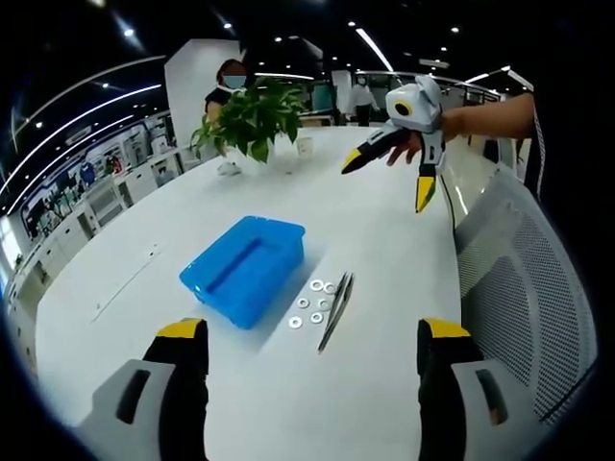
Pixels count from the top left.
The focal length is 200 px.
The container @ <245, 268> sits 31.1 centimetres from the camera.
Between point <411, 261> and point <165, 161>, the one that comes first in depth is point <411, 261>.
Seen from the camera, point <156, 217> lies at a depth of 52.6 centimetres.
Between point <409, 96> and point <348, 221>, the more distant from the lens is point <348, 221>.
